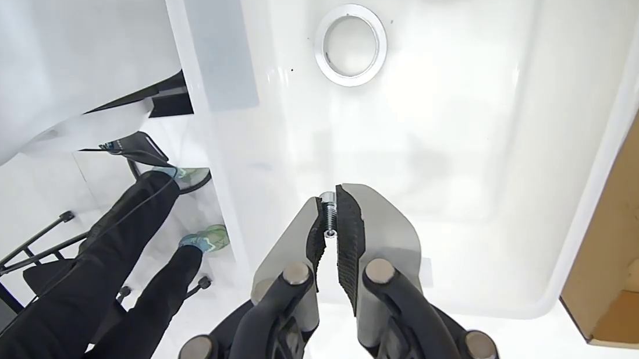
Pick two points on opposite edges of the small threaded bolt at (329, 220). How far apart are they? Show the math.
Actual span: about 2.1 cm
Endpoints: (327, 191), (331, 237)
Span in the image = sqrt((331 - 327)^2 + (237 - 191)^2) = 46 px
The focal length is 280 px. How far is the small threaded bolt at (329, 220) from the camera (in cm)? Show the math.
Distance = focal length * actual span / span in the image = 280 * 2.1 / 46 = 12.8 cm
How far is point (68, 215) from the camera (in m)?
1.278
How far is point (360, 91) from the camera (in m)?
0.208
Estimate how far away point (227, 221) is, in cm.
16.5
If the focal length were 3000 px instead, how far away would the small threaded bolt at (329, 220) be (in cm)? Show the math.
Distance = focal length * actual span / span in the image = 3000 * 2.1 / 46 = 137.0 cm
